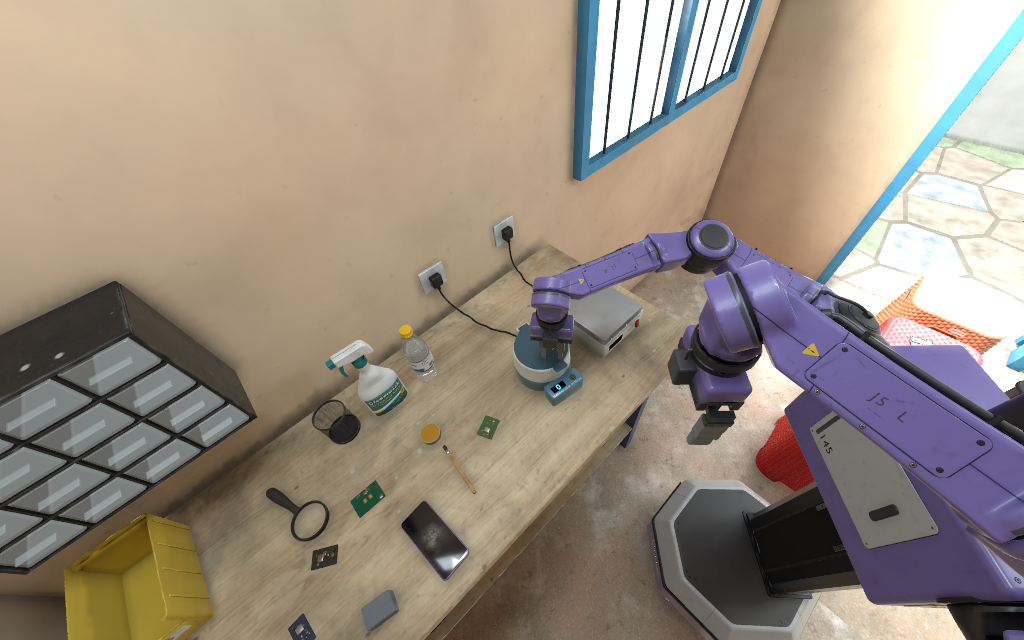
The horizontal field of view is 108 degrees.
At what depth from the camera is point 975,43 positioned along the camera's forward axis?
1.36 metres

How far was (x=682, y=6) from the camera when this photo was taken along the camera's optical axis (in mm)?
1227

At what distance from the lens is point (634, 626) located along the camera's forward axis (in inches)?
53.47

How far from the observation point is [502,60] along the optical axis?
2.934 feet

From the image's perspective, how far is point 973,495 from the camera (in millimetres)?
267

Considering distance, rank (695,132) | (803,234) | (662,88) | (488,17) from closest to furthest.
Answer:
(488,17) → (662,88) → (695,132) → (803,234)

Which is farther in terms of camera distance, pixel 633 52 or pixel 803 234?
pixel 803 234

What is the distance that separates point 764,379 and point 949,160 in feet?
9.12

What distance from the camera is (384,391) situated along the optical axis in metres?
0.95

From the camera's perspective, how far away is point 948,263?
7.395 feet

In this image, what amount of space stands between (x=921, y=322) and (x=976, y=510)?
1915mm

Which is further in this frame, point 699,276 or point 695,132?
point 699,276

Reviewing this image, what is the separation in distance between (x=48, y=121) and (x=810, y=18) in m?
2.49

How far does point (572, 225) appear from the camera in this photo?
1500 mm

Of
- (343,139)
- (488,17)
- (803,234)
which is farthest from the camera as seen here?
(803,234)

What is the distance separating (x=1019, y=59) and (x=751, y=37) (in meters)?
2.72

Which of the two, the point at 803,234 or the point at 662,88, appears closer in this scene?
the point at 662,88

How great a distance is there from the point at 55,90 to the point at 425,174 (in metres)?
0.58

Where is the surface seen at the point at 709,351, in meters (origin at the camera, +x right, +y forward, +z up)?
(0.209, 0.392, -0.033)

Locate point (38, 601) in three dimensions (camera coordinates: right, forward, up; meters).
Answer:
(-1.045, 0.818, -0.621)

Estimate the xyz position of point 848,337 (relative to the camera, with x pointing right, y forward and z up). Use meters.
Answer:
(0.280, 0.308, -0.015)

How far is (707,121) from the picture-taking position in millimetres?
1826

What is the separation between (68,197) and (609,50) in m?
1.26
